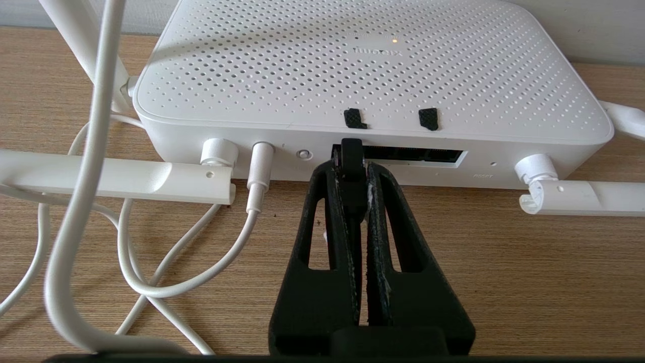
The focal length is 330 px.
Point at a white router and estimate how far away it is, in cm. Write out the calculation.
Position in the image: (373, 66)
Edges: (140, 80), (596, 98)
Span in the image = sqrt((596 - 140)^2 + (98 - 80)^2) = 456 px
Real span ≈ 19.8 cm
Depth = focal length * real span / span in the image = 330 * 19.8 / 456 = 14.3 cm
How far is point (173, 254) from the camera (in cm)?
12.4
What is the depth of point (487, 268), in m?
0.129
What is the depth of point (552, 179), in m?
0.131
